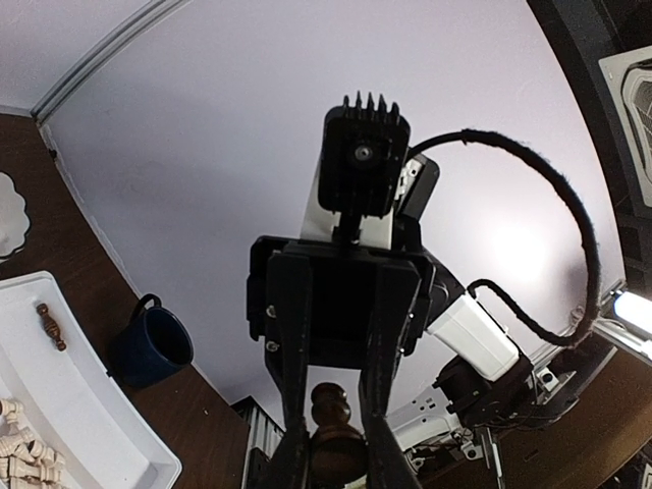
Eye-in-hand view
Question: From the spot at <310, 469>, how far is the spot at <266, 42>?
a. 0.60 m
b. 0.85 m
Answer: a

Question: What's the front-to-back distance from the spot at <310, 469> to the spot at <266, 42>, relative to the camera?
a. 1.37 m
b. 0.42 m
c. 0.76 m
Answer: b

Question: Estimate how far from the lens the spot at <606, 345> is.
a. 0.33 m
b. 0.58 m
c. 0.19 m
Answer: b

Question: Which of the spot at <169, 431> or the spot at <157, 100> is the shorter distance from the camera?
a. the spot at <157, 100>
b. the spot at <169, 431>
Answer: b

Question: How much distance separates the camera from the spot at <542, 124>?
a. 0.59 m
b. 0.37 m
Answer: a

Question: The spot at <169, 431> is how far from the spot at <583, 94>?
a. 6.78 m
b. 12.17 m
c. 2.10 m
d. 3.78 m
Answer: c

Question: What is the distance between the camera and the spot at <583, 94>?
a. 1.34 m
b. 2.49 m
c. 0.72 m
d. 0.39 m
Answer: a

